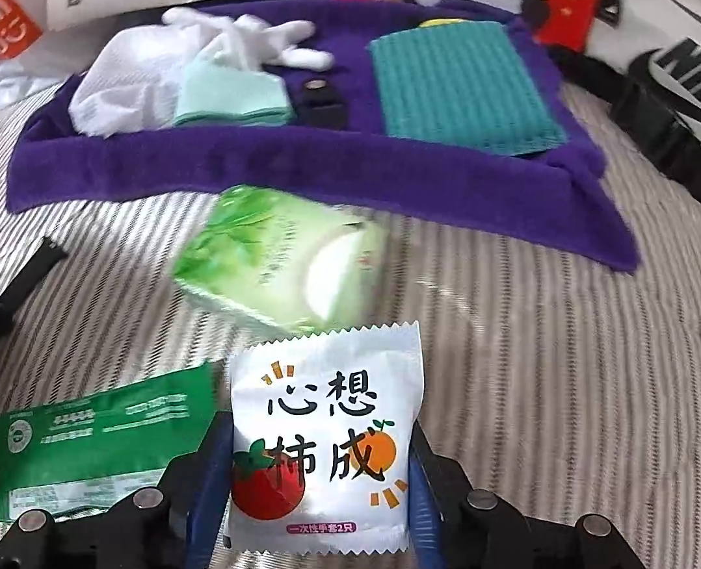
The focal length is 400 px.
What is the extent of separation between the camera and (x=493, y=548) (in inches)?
2.33

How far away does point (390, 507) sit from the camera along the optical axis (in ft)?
0.29

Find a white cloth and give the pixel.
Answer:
(125, 80)

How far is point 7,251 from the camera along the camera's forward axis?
189 millimetres

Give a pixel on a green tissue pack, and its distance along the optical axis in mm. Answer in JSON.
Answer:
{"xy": [280, 267], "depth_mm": 148}

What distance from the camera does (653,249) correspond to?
0.18m

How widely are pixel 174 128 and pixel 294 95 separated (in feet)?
0.30

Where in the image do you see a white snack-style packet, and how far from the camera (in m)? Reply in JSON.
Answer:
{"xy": [326, 398], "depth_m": 0.105}

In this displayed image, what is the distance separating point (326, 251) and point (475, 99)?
0.376 feet

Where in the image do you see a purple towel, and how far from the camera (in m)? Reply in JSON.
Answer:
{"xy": [307, 164], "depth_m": 0.177}

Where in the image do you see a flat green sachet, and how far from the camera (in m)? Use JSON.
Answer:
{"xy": [99, 436], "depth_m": 0.128}

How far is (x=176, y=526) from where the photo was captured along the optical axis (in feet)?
0.21

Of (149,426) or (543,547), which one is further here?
(149,426)

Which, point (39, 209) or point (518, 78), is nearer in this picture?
point (518, 78)

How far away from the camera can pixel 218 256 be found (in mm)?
154

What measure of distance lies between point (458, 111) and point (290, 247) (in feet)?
0.36

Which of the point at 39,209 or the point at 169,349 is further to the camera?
the point at 39,209

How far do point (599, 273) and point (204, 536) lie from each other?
19.9cm

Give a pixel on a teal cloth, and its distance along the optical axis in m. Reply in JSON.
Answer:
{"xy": [463, 86], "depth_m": 0.185}

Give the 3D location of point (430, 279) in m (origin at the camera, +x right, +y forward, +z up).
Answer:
(0.034, 0.170, 0.002)

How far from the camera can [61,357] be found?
15.1cm

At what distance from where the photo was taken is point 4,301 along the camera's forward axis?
0.17 metres

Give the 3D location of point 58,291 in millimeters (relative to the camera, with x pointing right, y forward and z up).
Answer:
(-154, 171, -1)
